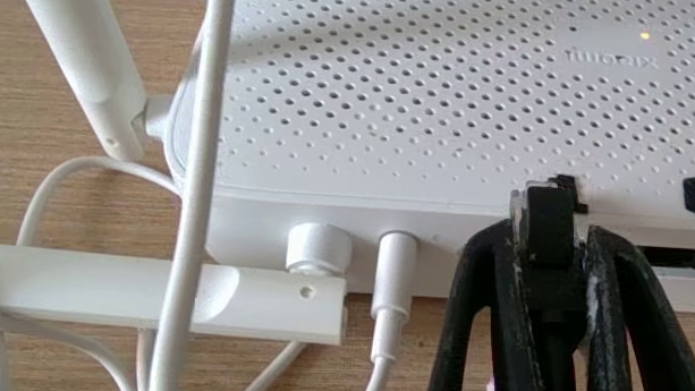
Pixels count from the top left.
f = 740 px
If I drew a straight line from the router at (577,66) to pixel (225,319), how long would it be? 4.0 inches
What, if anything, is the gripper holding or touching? The black gripper is holding a small black piece at its tips, beside the back edge of the white device.
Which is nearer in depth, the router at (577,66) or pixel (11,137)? the router at (577,66)
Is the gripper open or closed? Nearly closed
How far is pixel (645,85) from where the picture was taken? 6.8 inches
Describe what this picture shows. A black gripper reaches toward a white Xiaomi router with antennas and a plugged-in white cable, resting on a wood-grain surface.
